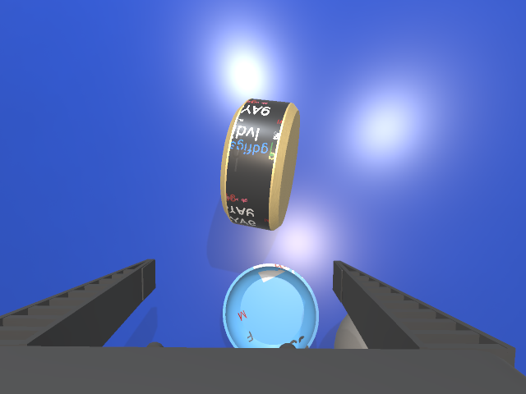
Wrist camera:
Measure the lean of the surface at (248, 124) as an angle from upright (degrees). 78°
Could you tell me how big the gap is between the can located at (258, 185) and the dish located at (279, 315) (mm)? 27 millimetres
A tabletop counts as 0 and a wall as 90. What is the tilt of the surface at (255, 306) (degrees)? 0°
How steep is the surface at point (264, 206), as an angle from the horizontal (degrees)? 49°
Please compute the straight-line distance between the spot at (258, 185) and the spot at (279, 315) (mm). 111 millimetres
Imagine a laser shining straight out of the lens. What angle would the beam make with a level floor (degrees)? 75°
